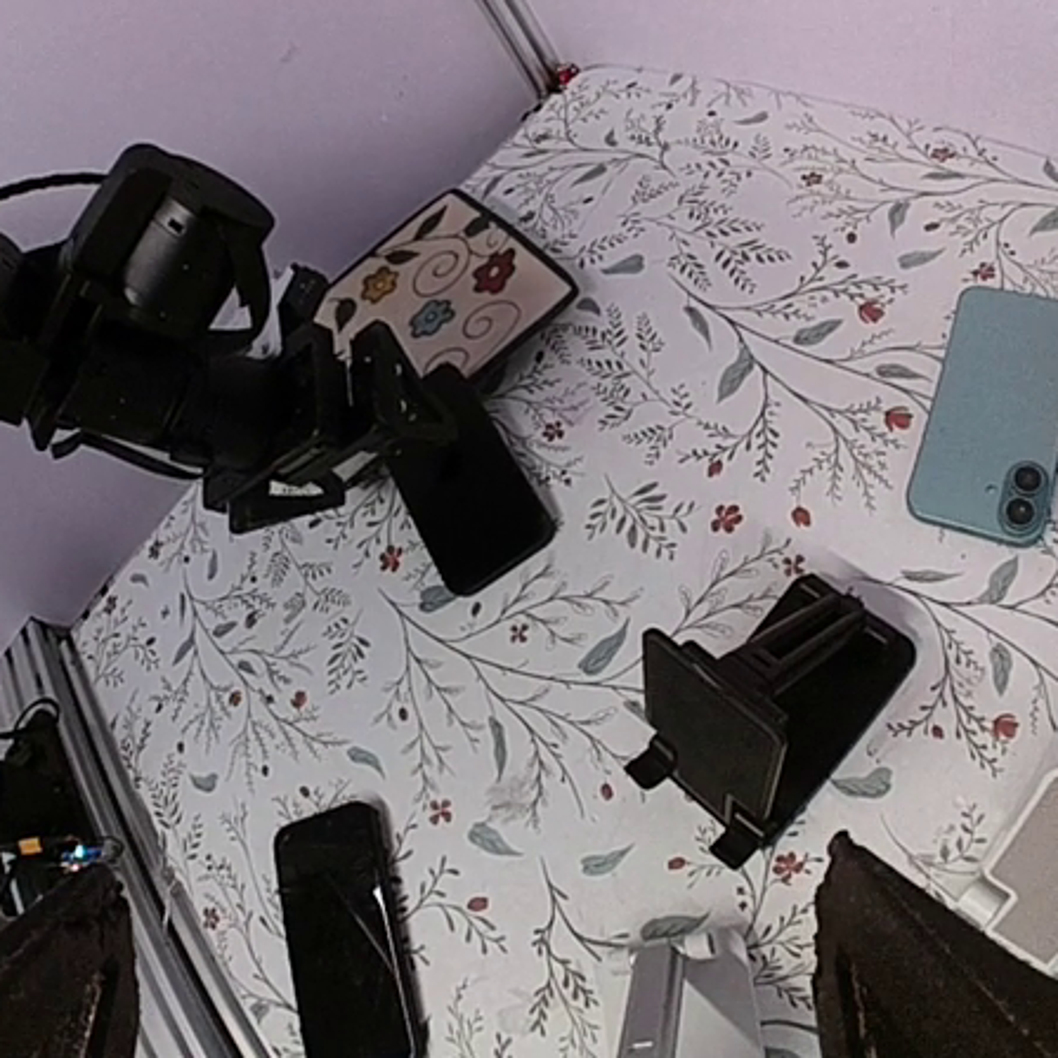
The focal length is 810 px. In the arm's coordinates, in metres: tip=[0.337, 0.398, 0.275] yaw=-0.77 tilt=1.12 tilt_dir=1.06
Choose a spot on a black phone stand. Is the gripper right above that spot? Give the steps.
Black phone stand: at (756, 723)
Spot straight below the gripper: (782, 942)
Offset right in the picture ≈ 0.017 m, ignoring height (the point only appears left of the landing spot because of the viewpoint)
Offset up in the picture ≈ 0.069 m
Picture right, in the arm's axes = (cos(yaw), sin(yaw)) = (cos(-0.77), sin(-0.77)) = (0.718, -0.696)
Picture up, in the arm's axes = (-sin(yaw), cos(yaw)) = (0.696, 0.718)
Move = offset right * picture right + offset up * picture up = 0.017 * (0.718, -0.696) + 0.069 * (0.696, 0.718) = (0.060, 0.038) m
Goal = tip + move = (0.337, 0.398) + (0.060, 0.038) = (0.397, 0.436) m
Distance to move = sqrt(0.060^2 + 0.038^2) = 0.071 m
Lined up (within 0.02 m)? 0.071 >= 0.02, so no
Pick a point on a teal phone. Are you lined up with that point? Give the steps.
Teal phone: at (988, 459)
Spot straight below the gripper: (782, 942)
Offset right in the picture ≈ 0.144 m
Offset up in the picture ≈ 0.189 m
Picture right, in the arm's axes = (cos(yaw), sin(yaw)) = (cos(-0.77), sin(-0.77)) = (0.718, -0.696)
Picture up, in the arm's axes = (-sin(yaw), cos(yaw)) = (0.696, 0.718)
Move = offset right * picture right + offset up * picture up = 0.144 * (0.718, -0.696) + 0.189 * (0.696, 0.718) = (0.235, 0.035) m
Goal = tip + move = (0.337, 0.398) + (0.235, 0.035) = (0.572, 0.433) m
Distance to move = sqrt(0.235^2 + 0.035^2) = 0.238 m
Lined up (within 0.02 m)? 0.238 >= 0.02, so no
